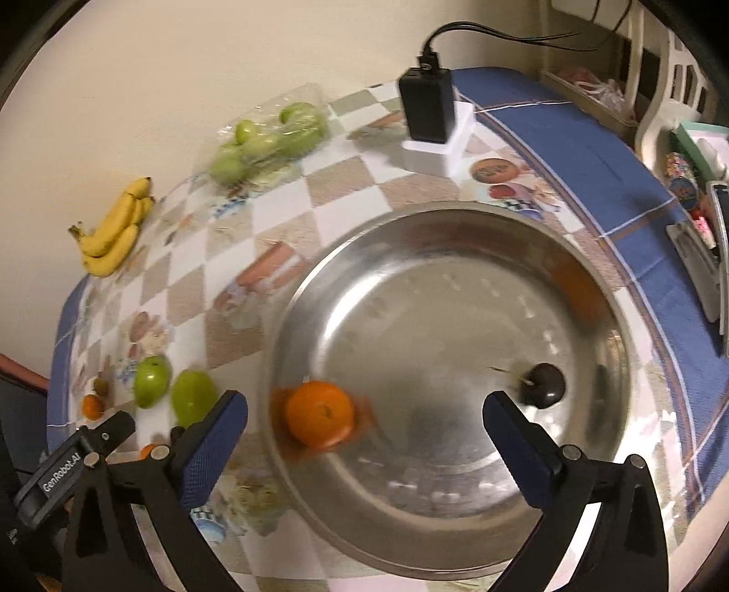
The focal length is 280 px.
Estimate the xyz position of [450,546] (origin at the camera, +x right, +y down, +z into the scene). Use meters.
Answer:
(0.050, 0.133, 0.112)

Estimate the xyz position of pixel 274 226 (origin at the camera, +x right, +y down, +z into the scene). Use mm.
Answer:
(-89, -88, 262)

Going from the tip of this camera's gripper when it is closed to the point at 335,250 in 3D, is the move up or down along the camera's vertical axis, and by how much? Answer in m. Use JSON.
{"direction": "up", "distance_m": 0.080}

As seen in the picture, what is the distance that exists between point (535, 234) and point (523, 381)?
97mm

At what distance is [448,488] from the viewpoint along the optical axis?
0.464 ft

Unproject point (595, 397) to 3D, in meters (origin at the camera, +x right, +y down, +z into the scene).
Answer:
(0.148, 0.054, 0.127)

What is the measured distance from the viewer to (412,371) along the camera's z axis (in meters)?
0.176

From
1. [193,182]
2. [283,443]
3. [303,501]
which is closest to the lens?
[303,501]

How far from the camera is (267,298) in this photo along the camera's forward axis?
0.229 m

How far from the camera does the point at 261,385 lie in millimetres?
164

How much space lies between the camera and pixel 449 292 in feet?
0.621

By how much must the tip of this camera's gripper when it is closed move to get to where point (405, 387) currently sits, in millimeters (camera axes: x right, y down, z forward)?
(26, 11, 44)

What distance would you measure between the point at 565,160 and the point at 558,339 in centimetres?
20.9

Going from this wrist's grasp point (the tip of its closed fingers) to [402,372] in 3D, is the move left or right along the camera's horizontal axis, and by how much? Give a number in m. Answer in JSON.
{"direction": "right", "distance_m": 0.024}

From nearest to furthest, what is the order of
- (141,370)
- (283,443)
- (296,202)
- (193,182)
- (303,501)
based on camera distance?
(303,501) < (283,443) < (141,370) < (296,202) < (193,182)

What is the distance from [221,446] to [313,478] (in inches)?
3.49

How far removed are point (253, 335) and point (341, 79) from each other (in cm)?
41.4

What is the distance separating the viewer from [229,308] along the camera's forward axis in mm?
237

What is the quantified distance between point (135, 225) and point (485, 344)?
54.6cm

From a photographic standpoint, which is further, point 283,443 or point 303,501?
point 283,443

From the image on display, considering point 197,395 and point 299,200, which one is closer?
point 197,395

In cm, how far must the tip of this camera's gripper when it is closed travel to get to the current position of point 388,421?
5.2

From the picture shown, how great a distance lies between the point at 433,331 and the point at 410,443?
0.075 meters

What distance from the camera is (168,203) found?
38.0 cm

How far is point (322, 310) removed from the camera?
0.194 m

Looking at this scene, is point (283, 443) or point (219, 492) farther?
point (219, 492)

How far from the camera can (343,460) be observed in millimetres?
161
